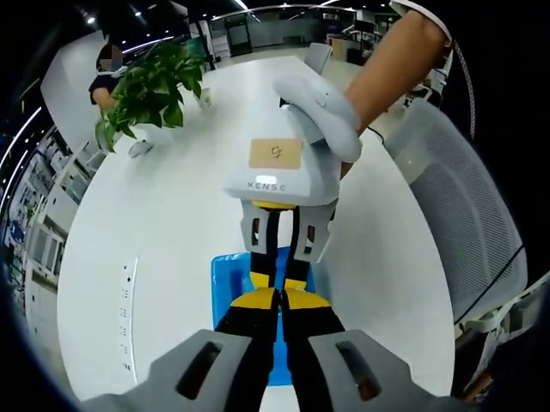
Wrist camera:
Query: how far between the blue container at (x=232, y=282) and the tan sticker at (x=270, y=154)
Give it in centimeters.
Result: 21.4 cm
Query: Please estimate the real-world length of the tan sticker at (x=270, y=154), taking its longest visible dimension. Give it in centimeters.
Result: 2.5 cm
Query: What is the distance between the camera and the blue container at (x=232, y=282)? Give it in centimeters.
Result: 24.0 cm
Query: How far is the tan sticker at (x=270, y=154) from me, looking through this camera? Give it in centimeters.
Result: 8.7 cm
